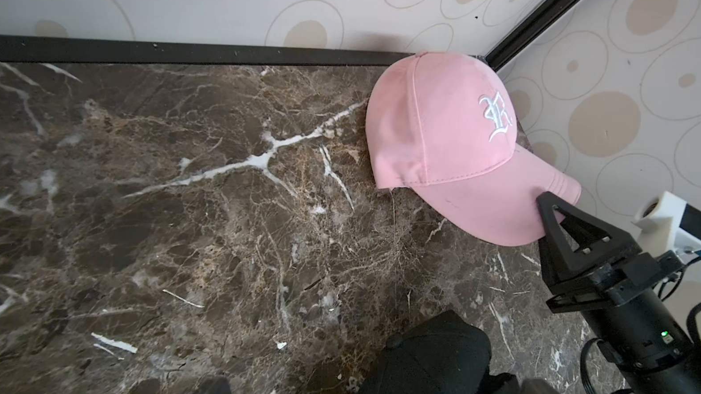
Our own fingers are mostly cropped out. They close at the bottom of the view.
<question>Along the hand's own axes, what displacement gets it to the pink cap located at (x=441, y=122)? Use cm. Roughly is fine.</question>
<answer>right 6 centimeters, up 4 centimeters, forward 24 centimeters</answer>
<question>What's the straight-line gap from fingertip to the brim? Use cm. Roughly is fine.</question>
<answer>25 centimeters</answer>
